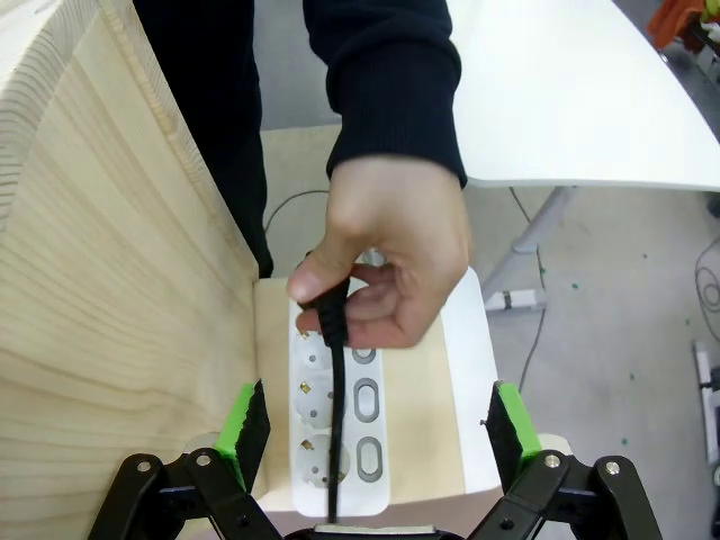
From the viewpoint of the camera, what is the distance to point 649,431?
1153 mm

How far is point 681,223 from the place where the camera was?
151.1cm

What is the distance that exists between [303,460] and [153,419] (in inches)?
4.85

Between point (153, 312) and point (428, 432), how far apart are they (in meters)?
0.22

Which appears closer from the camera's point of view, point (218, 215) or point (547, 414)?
point (218, 215)

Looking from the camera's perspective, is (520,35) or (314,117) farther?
(314,117)

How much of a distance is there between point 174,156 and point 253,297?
0.577 feet

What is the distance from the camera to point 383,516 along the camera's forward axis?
323mm

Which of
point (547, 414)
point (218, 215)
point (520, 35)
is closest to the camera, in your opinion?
point (218, 215)

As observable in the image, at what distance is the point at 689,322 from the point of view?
51.91 inches

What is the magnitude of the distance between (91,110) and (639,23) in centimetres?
350.1

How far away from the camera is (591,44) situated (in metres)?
0.61

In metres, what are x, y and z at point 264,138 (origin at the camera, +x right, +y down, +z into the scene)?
(-0.392, -0.574, 1.567)

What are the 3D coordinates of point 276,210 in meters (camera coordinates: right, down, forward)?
(-0.306, -0.248, 1.435)

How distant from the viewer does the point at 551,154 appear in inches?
19.25

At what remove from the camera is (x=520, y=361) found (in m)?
1.26

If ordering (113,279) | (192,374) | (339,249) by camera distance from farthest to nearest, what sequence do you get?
(192,374), (339,249), (113,279)

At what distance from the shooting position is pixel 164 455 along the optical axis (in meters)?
0.17

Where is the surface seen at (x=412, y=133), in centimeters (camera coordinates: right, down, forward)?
(2.4, -6.9, 18.2)

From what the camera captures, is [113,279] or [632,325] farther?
[632,325]

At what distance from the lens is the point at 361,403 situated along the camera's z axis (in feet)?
0.90

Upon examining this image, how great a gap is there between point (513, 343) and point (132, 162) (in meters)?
1.30

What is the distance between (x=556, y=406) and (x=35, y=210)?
4.601ft
